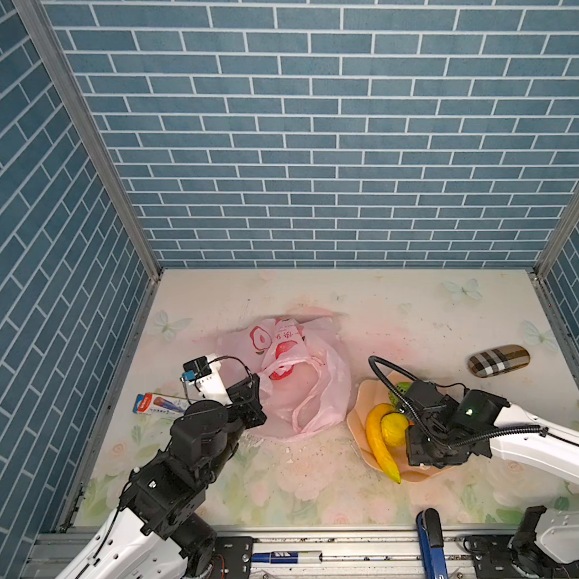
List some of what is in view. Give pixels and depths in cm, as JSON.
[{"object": "blue stapler", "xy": [429, 520], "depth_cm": 76.4}, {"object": "pen refill box", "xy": [142, 402], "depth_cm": 94.1}]
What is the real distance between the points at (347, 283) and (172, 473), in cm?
77.5
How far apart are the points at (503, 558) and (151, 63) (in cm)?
118.1
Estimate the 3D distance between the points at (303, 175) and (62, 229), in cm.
54.9
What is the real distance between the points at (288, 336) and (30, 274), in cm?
50.6
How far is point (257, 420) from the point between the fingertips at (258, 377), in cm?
10.9
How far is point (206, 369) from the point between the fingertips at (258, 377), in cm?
12.6
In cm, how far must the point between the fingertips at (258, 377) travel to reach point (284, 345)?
15.9
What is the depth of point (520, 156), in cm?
99.1
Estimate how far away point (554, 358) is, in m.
1.05
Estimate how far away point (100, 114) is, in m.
0.91
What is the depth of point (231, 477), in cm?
84.9
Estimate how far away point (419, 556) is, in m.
0.76
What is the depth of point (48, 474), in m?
0.81
